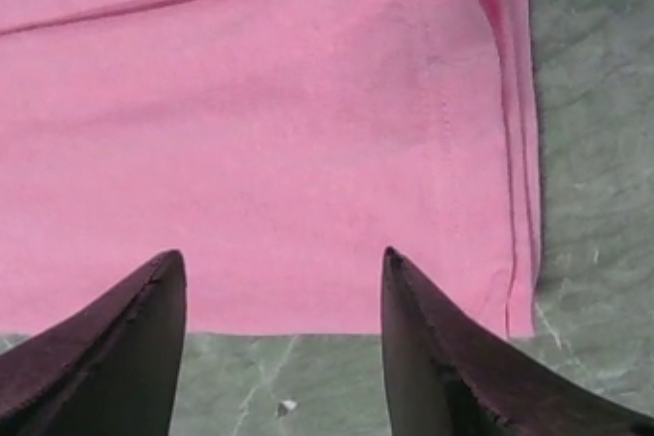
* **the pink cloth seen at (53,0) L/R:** left
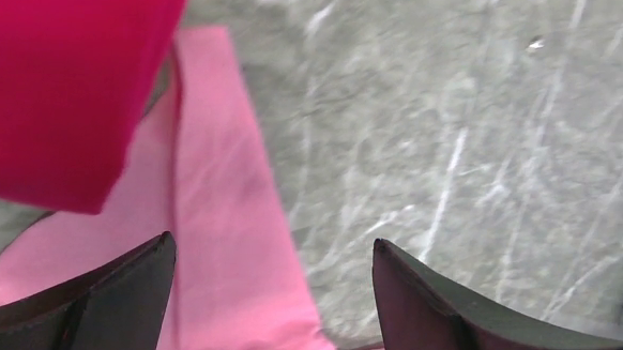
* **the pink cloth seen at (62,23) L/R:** left
